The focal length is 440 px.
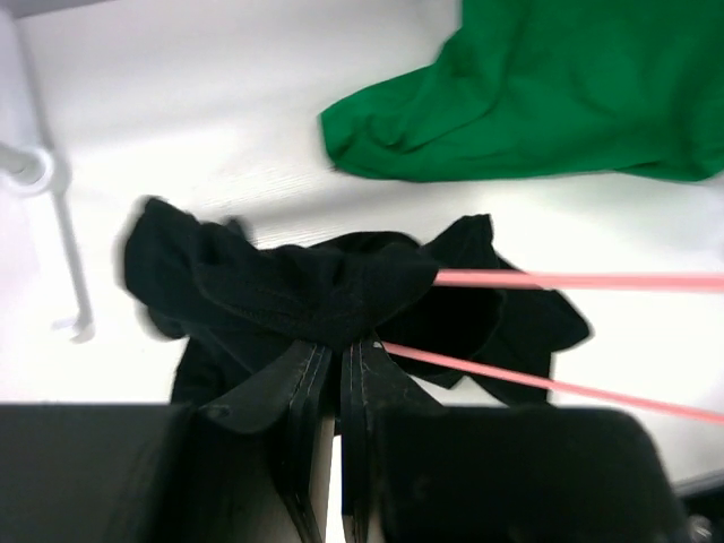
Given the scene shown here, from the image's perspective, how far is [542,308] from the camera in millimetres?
481

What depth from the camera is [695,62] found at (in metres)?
0.403

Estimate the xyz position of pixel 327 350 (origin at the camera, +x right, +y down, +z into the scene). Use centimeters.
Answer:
(-0.8, 2.0, 12.3)

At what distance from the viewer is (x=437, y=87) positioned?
0.489 m

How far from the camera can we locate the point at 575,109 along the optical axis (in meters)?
0.479

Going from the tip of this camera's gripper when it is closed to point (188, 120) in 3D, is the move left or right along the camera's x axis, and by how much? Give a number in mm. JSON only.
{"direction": "left", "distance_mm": 188}

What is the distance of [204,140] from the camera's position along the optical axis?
503 millimetres

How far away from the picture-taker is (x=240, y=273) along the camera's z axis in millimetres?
133

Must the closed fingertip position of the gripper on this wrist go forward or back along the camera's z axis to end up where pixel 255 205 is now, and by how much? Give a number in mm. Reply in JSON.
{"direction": "forward", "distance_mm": 351}

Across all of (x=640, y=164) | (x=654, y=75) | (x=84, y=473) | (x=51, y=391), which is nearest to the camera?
(x=84, y=473)

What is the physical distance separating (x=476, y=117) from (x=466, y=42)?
0.253 feet

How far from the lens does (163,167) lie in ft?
1.639

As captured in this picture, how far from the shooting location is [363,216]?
504 millimetres

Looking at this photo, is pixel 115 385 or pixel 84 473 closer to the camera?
pixel 84 473

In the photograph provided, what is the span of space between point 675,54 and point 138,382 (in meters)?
0.631

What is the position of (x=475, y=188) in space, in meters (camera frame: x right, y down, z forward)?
(0.137, -0.104, 0.511)

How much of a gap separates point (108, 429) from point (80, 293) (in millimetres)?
529

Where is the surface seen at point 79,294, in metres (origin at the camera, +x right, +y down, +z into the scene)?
(-0.301, 0.018, 0.476)

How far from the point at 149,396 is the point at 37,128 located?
31.9 cm

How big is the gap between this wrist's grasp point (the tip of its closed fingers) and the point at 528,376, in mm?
382

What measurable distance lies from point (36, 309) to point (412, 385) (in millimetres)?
538

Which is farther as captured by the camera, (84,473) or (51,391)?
(51,391)

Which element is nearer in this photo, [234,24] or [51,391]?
[51,391]

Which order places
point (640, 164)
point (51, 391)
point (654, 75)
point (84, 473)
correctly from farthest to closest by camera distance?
point (640, 164) > point (51, 391) > point (654, 75) > point (84, 473)

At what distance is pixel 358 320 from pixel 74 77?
0.557 meters

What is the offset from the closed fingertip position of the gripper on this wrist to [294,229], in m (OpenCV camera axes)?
(-0.065, -0.073, 0.351)

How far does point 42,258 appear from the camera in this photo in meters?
0.468
